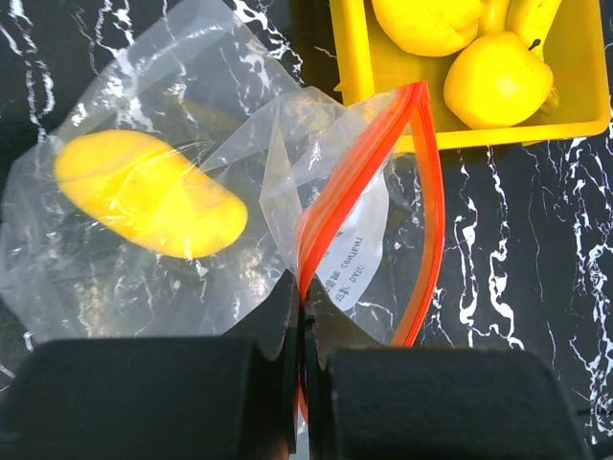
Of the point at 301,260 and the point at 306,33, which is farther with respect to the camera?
the point at 306,33

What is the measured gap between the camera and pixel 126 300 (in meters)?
0.27

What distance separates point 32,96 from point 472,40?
337 mm

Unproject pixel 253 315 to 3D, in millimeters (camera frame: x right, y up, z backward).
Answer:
(-14, -22, -98)

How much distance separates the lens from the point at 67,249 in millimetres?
256

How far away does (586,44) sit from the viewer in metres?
0.33

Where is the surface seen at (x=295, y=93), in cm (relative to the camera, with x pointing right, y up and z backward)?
(-1.0, 11.2, -29.8)

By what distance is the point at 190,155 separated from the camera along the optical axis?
0.924 ft

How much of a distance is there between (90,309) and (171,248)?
0.07 meters

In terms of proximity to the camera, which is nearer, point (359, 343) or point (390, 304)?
point (359, 343)

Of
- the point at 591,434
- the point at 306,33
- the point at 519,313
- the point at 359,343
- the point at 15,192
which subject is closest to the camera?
the point at 359,343

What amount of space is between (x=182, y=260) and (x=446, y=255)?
0.776 feet

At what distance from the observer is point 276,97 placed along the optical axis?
30.2 cm

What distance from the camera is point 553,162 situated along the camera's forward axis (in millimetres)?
394

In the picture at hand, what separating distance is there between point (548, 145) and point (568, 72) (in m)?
0.07

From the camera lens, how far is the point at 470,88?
0.981ft

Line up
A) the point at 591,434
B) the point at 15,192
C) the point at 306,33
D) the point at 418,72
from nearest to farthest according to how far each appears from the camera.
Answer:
1. the point at 15,192
2. the point at 306,33
3. the point at 418,72
4. the point at 591,434

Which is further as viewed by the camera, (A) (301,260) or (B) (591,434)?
(B) (591,434)

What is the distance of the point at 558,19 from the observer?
1.131 feet

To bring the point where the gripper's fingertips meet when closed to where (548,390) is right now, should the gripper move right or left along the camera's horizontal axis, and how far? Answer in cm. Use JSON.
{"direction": "right", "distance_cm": 2.4}

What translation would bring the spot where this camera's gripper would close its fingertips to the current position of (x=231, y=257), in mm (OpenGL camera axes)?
(-58, 1, -141)

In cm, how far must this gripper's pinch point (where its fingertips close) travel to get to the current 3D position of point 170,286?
16.3

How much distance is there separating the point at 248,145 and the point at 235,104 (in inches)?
1.32

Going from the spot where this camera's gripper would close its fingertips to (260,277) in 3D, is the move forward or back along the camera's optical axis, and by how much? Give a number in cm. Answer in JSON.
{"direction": "forward", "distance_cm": 14.8}

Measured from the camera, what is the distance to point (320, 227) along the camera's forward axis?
0.12 m

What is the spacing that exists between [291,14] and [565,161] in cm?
32.3

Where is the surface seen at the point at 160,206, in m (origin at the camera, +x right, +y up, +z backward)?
(-0.103, 0.019, -0.260)
